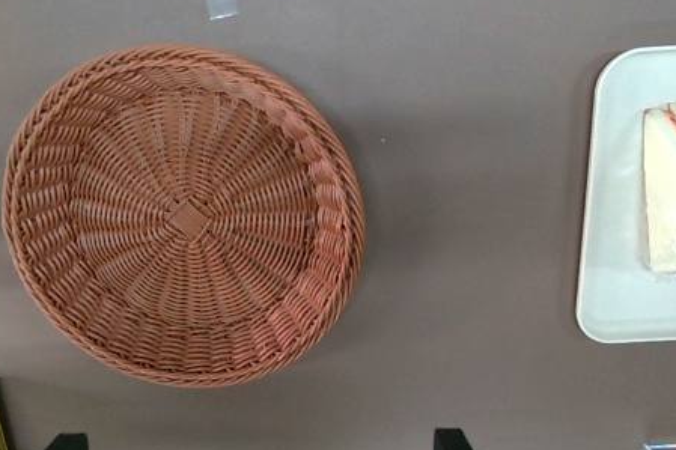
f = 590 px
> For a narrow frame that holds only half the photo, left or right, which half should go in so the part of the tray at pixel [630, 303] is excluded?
left
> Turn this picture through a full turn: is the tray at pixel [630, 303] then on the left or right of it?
right
